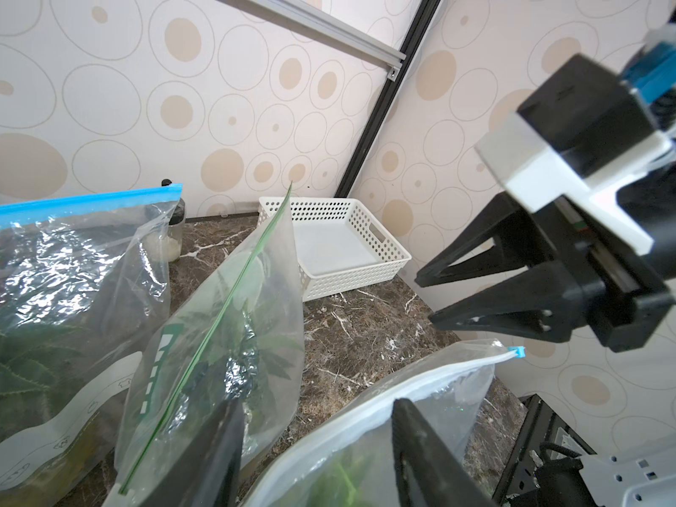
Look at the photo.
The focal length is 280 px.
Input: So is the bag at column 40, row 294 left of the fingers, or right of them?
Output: left
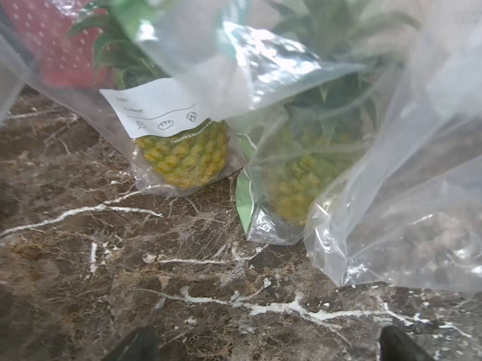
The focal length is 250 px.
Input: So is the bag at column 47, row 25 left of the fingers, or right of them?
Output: left
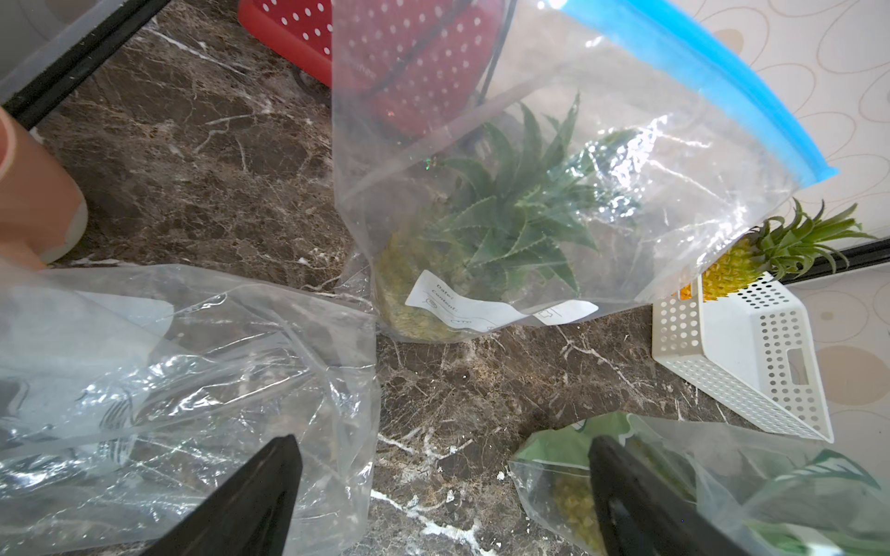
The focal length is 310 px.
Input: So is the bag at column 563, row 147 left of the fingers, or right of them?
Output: right
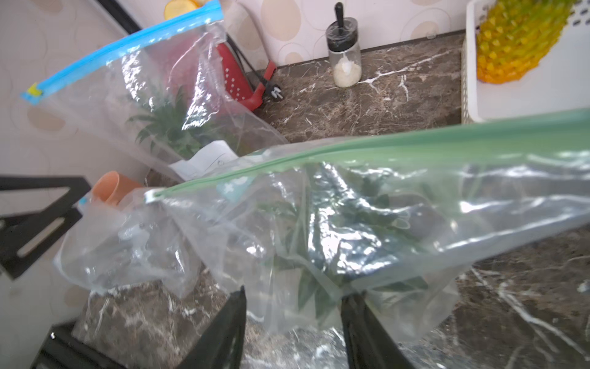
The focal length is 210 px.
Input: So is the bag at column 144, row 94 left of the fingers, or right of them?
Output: left
